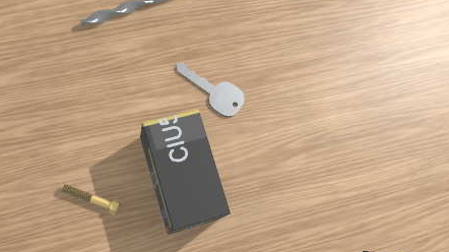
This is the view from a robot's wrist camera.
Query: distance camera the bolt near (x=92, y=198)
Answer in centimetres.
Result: From where the picture was taken, the bolt near (x=92, y=198) is about 36.9 cm away.
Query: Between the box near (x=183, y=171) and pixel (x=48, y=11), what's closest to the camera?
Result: Depth-wise, of the box near (x=183, y=171) and pixel (x=48, y=11), the nearer is the box near (x=183, y=171).
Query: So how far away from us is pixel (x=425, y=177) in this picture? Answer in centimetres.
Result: Pixel (x=425, y=177) appears at a camera distance of 42.6 cm.
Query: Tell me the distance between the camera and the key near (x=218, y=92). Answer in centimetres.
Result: The distance between the camera and the key near (x=218, y=92) comes out to 40.9 cm.
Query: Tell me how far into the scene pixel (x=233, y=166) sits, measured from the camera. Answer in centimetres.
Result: The camera sees pixel (x=233, y=166) at a depth of 40.0 cm.
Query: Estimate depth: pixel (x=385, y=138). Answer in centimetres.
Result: Pixel (x=385, y=138) is at a depth of 42.8 cm.
